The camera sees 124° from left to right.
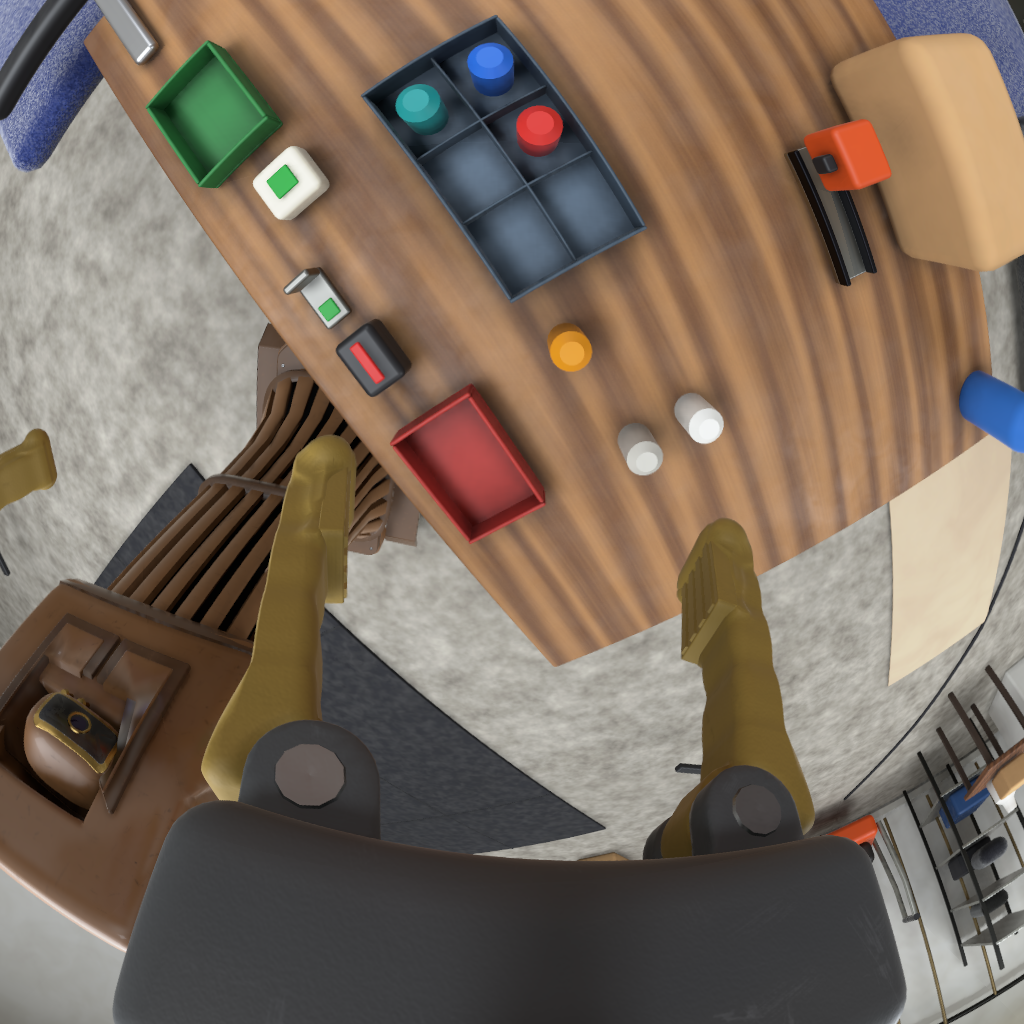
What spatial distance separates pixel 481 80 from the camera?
23.3 cm

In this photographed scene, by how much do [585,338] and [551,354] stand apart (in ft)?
0.094

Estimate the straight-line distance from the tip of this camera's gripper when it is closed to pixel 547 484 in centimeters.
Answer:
31.7

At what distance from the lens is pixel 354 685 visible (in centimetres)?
177.3

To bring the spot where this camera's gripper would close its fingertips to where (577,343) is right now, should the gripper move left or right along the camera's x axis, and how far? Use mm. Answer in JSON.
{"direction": "right", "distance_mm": 43}

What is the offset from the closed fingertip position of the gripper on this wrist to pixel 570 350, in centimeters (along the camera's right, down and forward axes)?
(3.8, -12.1, 19.8)

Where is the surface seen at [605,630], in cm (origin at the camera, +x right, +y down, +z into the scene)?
(11.3, 14.3, 55.2)

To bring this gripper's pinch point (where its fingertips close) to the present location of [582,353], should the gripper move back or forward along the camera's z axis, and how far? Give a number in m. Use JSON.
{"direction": "forward", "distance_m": 0.199}

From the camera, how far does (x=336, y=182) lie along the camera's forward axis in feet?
0.998

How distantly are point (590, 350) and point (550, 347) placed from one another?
30 millimetres

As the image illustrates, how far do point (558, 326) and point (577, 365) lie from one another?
4.7 centimetres

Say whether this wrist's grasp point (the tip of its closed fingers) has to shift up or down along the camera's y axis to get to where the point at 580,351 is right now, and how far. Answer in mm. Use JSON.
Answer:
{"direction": "up", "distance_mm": 121}

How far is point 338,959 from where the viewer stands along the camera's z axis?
2.4 cm

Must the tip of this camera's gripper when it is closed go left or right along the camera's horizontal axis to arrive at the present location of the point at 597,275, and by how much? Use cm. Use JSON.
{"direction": "right", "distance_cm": 6.4}

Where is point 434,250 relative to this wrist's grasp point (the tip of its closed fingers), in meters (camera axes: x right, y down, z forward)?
(-0.068, -0.213, 0.203)

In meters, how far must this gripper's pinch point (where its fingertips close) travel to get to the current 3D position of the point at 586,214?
0.302

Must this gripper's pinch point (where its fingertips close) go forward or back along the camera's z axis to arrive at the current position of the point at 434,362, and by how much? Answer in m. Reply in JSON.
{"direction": "forward", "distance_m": 0.254}

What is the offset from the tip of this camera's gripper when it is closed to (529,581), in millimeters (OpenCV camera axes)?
(14, 74, 377)

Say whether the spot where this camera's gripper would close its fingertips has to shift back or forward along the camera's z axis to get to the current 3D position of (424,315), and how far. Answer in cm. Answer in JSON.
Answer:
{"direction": "forward", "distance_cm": 23.2}

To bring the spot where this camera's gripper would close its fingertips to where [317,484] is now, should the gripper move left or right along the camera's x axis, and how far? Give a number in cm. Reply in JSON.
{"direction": "left", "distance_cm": 5.2}
